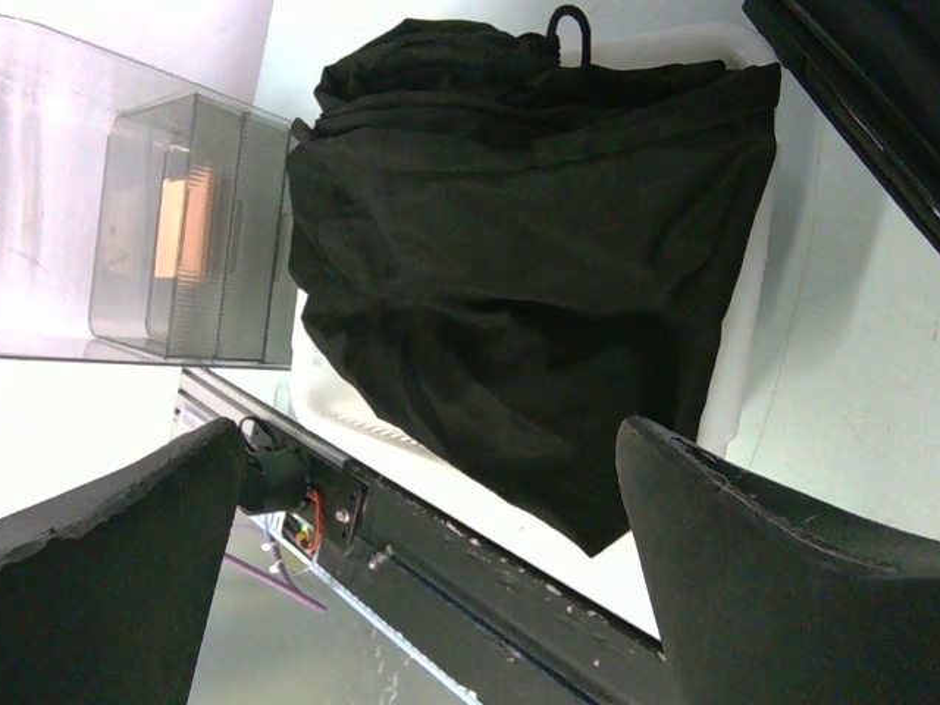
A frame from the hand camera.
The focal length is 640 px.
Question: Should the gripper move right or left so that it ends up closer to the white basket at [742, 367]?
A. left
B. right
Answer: B

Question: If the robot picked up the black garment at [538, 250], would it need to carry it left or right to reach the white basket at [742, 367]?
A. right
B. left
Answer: A

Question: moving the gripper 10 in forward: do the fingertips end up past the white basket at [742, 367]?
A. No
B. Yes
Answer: B

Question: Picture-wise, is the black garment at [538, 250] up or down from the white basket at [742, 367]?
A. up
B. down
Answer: A

